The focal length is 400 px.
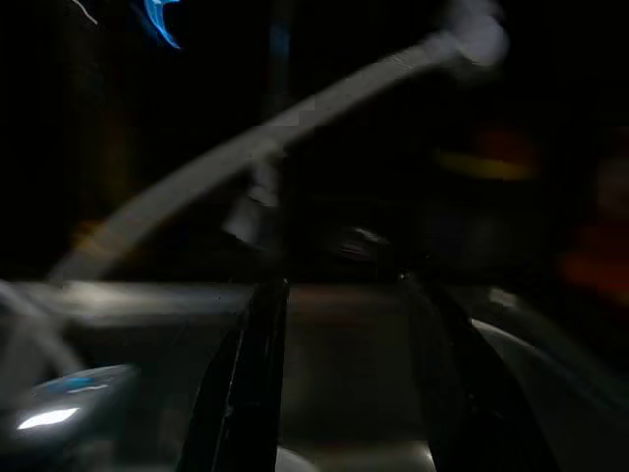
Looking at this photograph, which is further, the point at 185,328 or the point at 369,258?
the point at 369,258

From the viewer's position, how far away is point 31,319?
333mm

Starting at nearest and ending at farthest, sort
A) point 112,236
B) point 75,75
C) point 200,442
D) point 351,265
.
point 200,442 < point 112,236 < point 75,75 < point 351,265

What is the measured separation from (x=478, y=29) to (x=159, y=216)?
25.1 cm

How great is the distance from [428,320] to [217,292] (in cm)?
31.7

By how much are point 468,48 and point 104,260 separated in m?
0.281

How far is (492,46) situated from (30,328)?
16.33 inches

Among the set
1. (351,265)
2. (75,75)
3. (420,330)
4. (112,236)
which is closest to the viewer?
(420,330)

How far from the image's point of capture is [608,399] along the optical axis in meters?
0.300

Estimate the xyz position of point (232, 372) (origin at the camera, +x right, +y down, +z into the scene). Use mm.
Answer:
(-14, 26, 72)

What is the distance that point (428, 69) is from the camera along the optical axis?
29.4 centimetres

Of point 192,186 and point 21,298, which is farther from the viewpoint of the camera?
point 21,298

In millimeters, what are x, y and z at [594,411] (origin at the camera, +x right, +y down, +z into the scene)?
(216, 141, 303)

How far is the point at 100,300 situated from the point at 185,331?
0.078 meters

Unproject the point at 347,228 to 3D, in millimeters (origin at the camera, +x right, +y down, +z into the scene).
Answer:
(41, 1, 464)

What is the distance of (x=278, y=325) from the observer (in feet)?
0.276

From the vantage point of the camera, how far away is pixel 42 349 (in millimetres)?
327

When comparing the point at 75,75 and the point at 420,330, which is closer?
the point at 420,330

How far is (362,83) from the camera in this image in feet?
0.935

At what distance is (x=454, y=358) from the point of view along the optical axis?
7.4 cm

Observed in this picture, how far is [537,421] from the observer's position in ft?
0.212

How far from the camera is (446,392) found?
0.074m

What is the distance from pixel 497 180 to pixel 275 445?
403 millimetres
